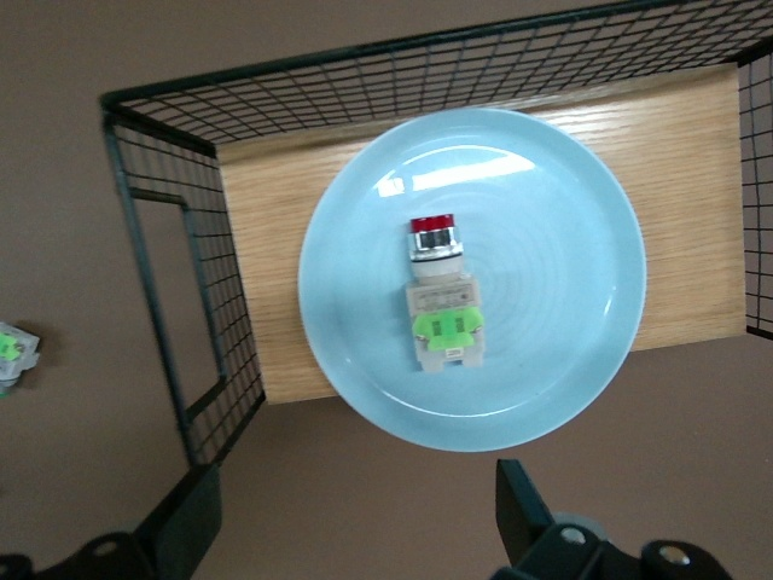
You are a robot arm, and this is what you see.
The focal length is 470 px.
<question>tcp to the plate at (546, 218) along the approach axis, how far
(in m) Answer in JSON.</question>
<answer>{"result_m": 0.094}</answer>
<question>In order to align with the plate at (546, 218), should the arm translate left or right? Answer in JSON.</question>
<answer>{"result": "right"}</answer>
